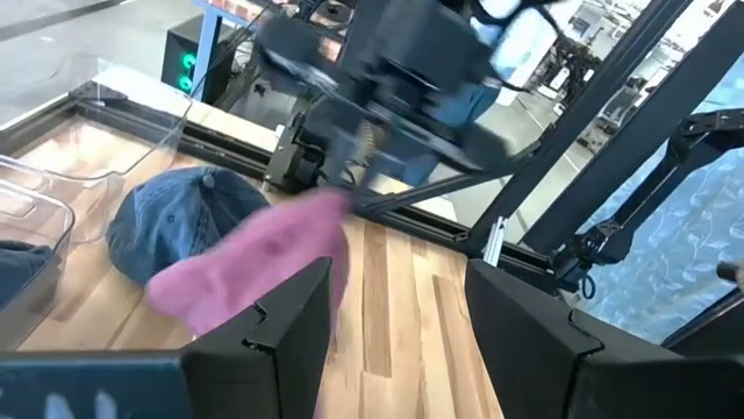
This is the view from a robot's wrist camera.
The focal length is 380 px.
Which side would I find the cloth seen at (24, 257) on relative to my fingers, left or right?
left
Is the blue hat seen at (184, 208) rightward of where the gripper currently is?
no
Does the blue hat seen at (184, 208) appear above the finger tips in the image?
yes
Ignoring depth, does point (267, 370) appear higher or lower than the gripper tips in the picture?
lower
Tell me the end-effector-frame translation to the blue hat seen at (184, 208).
left by 22.3 cm, then down by 8.2 cm, then forward by 29.5 cm
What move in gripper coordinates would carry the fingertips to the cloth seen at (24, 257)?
left by 31.3 cm, then down by 9.1 cm, then forward by 19.2 cm
